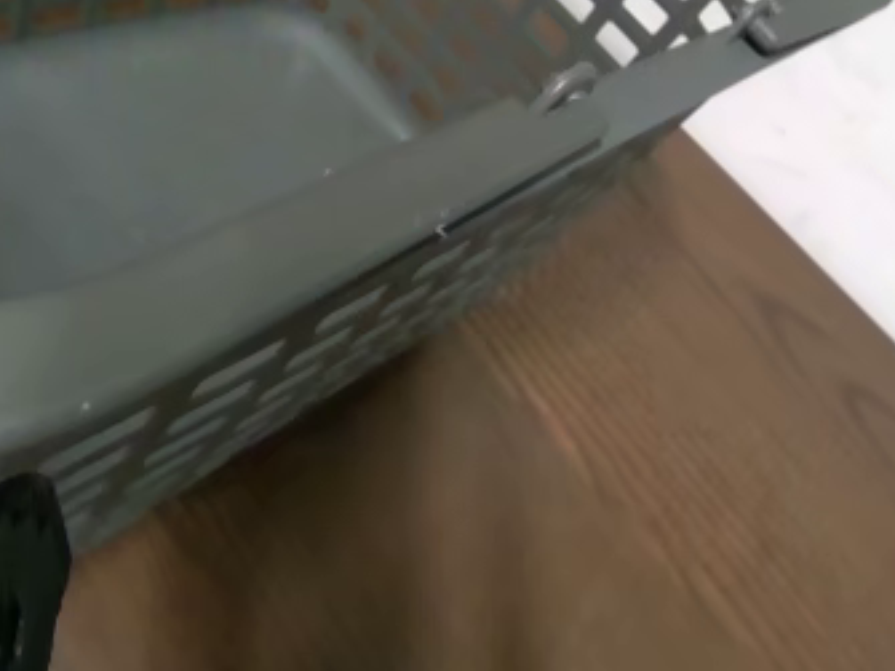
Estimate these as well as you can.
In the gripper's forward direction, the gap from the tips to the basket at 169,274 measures 3.4 cm.
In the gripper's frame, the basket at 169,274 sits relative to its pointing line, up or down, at 1.2 cm up.
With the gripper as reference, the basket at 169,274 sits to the left.
